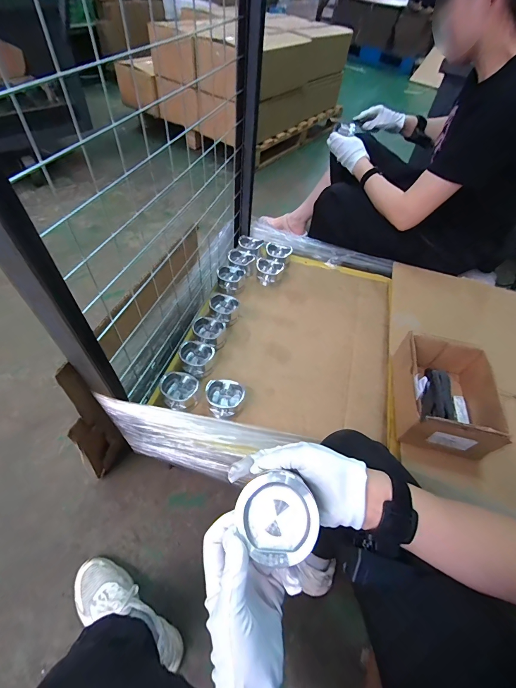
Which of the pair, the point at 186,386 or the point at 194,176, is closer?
the point at 186,386

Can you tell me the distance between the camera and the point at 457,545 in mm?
328

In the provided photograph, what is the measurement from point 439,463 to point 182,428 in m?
0.455

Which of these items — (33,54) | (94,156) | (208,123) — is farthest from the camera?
(33,54)

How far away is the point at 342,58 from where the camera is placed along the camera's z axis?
6.105ft

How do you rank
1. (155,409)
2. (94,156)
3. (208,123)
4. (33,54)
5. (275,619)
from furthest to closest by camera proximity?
(33,54), (94,156), (208,123), (155,409), (275,619)

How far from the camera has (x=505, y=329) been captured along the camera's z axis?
83.1 centimetres

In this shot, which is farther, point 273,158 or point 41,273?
point 273,158

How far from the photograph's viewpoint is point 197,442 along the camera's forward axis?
1.848 feet

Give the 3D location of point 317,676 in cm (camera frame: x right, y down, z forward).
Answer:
(11.7, 65.1, 61.7)

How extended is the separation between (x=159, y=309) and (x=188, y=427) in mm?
245

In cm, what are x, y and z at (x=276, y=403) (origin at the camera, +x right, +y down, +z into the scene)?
(4.0, 12.6, 66.7)

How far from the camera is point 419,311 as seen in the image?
920 millimetres

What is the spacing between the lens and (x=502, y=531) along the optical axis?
1.071 feet

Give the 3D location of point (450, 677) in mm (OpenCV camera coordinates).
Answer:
(208, 360, 340)

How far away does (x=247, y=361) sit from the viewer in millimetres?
717

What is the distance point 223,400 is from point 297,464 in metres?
0.309

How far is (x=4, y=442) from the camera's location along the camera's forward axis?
834mm

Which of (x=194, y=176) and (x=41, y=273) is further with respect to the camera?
(x=194, y=176)

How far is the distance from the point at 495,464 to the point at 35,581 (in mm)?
940

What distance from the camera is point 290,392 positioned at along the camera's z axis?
681mm

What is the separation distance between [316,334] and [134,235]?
1.047 meters

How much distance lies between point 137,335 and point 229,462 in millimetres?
291
